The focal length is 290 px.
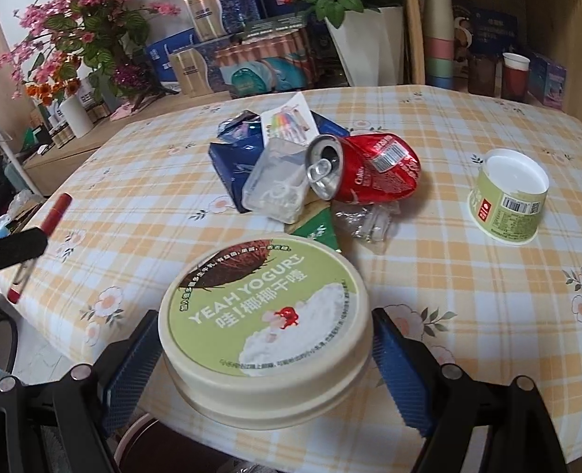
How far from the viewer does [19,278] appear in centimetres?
31.3

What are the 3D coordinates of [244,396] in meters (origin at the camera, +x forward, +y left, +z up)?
(0.074, 0.013, -0.046)

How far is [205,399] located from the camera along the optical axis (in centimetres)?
8.0

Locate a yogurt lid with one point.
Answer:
[266,331]

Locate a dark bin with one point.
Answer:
(153, 463)

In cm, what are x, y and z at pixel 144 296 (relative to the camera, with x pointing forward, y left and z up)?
(24.6, 13.8, -5.8)

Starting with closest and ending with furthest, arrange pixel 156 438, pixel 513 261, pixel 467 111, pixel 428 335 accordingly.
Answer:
pixel 428 335
pixel 513 261
pixel 156 438
pixel 467 111

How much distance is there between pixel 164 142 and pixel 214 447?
0.52 m

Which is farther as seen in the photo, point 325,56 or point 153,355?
point 325,56

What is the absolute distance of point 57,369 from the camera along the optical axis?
70.2 cm

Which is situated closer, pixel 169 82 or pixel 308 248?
pixel 308 248

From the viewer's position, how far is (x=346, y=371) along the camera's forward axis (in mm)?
86

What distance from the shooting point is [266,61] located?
0.53 m

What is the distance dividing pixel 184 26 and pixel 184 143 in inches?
28.29

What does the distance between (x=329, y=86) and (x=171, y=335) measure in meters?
0.65

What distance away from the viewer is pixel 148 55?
32.63 inches

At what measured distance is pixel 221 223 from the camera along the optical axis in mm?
298

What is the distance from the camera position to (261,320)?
94 mm

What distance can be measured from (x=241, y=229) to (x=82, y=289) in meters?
0.20
